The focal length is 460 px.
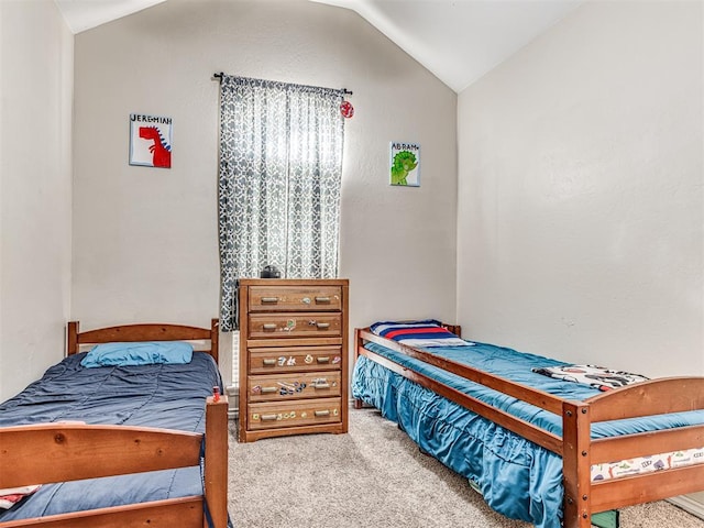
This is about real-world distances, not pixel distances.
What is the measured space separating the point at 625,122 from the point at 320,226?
2114 millimetres

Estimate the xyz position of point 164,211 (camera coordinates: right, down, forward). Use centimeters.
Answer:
(-137, -38, 337)

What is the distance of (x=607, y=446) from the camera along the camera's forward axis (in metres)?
1.59

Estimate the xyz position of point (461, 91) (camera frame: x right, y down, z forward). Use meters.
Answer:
(0.96, -1.52, 4.08)

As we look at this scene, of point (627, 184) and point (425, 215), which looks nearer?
point (627, 184)

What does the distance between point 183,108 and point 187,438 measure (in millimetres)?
2861

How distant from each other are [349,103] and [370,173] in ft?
1.91

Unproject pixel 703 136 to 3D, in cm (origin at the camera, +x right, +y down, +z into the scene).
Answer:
(160, -58, 211)

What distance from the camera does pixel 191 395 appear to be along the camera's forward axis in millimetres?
2111

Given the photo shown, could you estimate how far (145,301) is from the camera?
3.32 meters

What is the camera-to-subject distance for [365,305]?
3.85m

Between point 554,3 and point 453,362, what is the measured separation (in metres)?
2.29

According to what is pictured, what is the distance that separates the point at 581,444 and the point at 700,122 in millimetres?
1623

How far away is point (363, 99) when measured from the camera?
3.87 metres

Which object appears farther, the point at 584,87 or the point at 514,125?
the point at 514,125

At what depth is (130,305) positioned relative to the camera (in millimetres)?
3287

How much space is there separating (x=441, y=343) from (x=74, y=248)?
2.65m

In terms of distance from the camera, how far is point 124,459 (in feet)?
3.79

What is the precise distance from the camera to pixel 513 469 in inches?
72.9

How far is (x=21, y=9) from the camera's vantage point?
2250 millimetres

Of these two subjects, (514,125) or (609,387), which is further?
(514,125)

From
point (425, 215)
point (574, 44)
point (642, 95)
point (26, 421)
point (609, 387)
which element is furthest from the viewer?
point (425, 215)

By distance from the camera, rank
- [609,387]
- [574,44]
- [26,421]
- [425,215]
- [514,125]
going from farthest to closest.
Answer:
[425,215]
[514,125]
[574,44]
[609,387]
[26,421]
